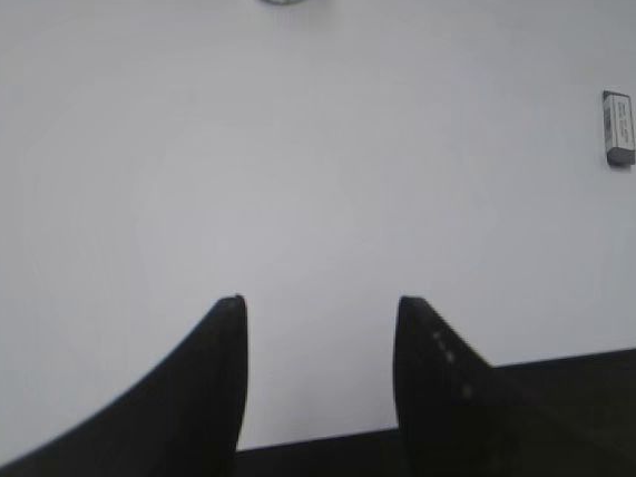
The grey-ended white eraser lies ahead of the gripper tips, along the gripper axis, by 28.9cm.
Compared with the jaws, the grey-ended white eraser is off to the right.
